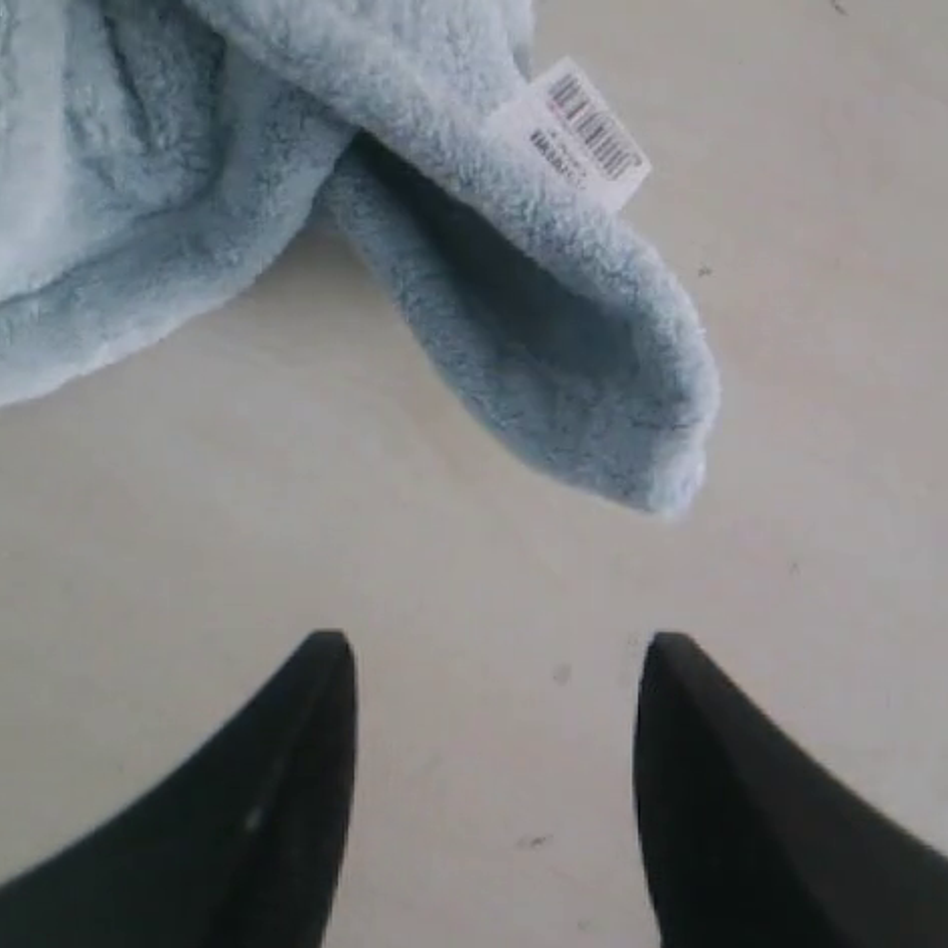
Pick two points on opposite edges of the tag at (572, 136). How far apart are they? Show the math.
True size ≈ 2.9 cm
Edge pixels: (526, 90), (631, 195)
Size in the image = √((631 - 526)² + (195 - 90)²) = 148 px
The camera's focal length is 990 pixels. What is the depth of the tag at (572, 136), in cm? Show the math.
Distance = focal length × true size / size in the image = 990 × 2.9 / 148 = 19.4 cm
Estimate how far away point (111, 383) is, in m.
0.201
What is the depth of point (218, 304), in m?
0.206
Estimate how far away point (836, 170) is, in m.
0.237
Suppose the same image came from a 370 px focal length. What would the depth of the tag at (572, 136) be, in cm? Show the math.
Distance = focal length × true size / size in the image = 370 × 2.9 / 148 = 7.2 cm
